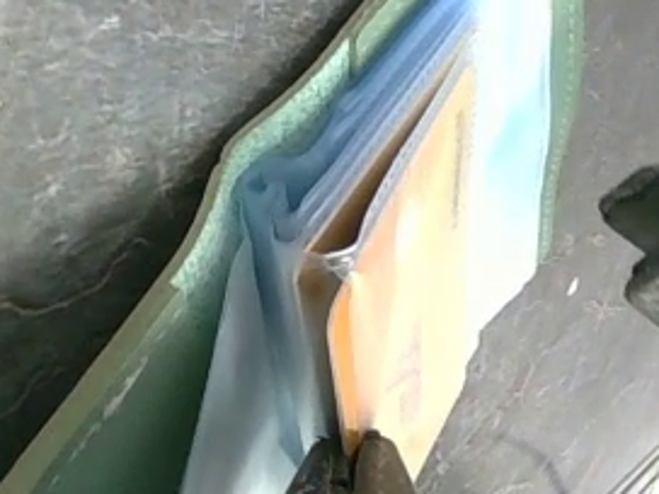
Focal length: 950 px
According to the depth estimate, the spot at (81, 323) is 11 cm from the camera.
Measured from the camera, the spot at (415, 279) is 15 cm away.
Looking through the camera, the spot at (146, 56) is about 10 cm away.
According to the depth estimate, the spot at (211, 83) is 11 cm from the camera.
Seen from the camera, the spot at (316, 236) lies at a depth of 13 cm.
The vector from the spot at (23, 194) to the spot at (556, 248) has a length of 19 cm.
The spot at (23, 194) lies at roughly 10 cm from the camera.
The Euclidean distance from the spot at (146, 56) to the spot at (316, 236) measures 3 cm.
